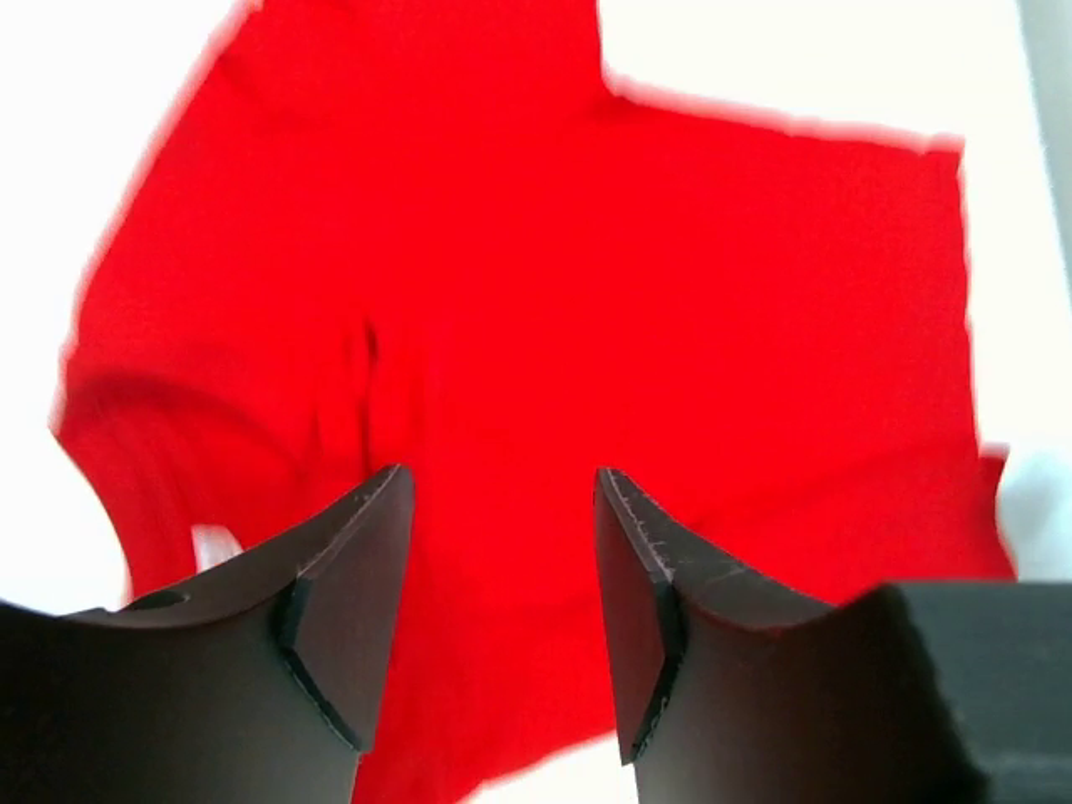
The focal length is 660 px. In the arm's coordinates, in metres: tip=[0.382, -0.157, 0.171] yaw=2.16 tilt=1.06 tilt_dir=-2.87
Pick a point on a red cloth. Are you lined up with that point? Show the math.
Red cloth: at (404, 242)
Spot straight below the gripper: (334, 474)
Error right in the picture ≈ 0.028 m
Error up in the picture ≈ 0.108 m
Picture right, in the arm's axes = (cos(yaw), sin(yaw)) = (cos(2.16), sin(2.16)) = (-0.556, 0.831)
Picture up, in the arm's axes = (-sin(yaw), cos(yaw)) = (-0.831, -0.556)
Move = error right * picture right + error up * picture up = 0.028 * (-0.556, 0.831) + 0.108 * (-0.831, -0.556) = (-0.105, -0.037) m
New position = tip + move = (0.382, -0.157) + (-0.105, -0.037) = (0.277, -0.194) m
Length of the move = sqrt((-0.105)^2 + (-0.037)^2) = 0.111 m
Lined up (within 0.02 m)? 0.111 >= 0.02, so no
